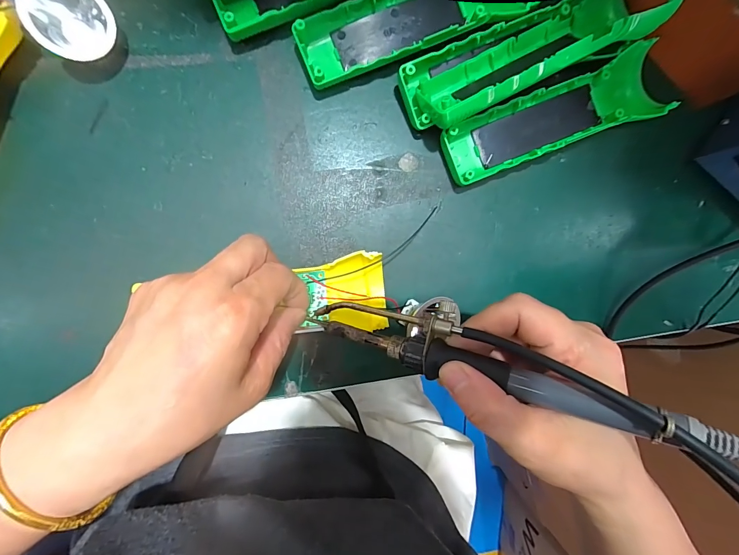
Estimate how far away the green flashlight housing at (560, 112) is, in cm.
25.1
